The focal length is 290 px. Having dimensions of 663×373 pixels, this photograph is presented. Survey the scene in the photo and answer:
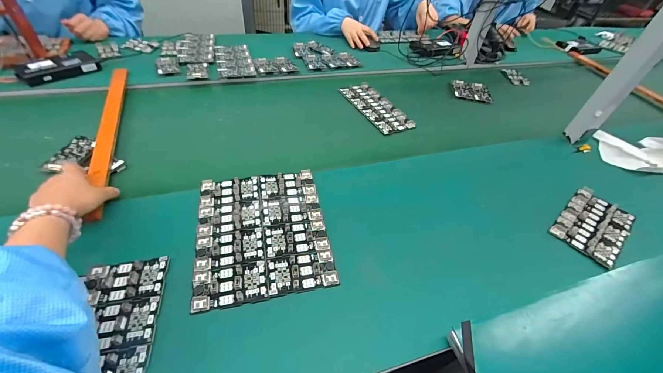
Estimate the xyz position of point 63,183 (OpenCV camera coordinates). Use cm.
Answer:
(-37.6, -0.4, 40.7)

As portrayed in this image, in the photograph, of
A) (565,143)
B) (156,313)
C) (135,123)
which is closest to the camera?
(156,313)

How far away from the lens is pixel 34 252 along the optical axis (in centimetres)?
27.0

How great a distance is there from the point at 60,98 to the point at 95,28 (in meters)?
0.364

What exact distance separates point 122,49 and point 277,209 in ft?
2.550

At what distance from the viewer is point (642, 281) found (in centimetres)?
42.8

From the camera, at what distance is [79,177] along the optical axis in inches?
17.17

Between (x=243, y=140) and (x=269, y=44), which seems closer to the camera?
(x=243, y=140)

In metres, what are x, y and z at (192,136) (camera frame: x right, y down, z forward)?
(-0.301, -0.108, 0.630)

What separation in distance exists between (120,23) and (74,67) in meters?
0.348

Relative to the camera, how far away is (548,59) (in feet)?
3.517

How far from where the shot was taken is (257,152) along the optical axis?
0.675 metres

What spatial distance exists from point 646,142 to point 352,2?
1011 millimetres

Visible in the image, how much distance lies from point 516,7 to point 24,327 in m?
1.643

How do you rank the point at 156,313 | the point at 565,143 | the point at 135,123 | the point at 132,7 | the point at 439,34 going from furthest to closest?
the point at 439,34, the point at 132,7, the point at 565,143, the point at 135,123, the point at 156,313

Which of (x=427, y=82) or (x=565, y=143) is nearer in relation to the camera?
(x=565, y=143)

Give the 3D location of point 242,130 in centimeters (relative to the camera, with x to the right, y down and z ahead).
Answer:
(-20.6, -12.9, 67.4)

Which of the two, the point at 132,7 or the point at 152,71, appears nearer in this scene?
the point at 152,71

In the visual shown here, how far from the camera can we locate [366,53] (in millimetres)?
973

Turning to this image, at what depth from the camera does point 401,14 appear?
50.57 inches

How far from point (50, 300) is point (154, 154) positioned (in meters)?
0.378

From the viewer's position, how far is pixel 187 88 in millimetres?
729

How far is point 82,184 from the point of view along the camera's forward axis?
42.3 centimetres
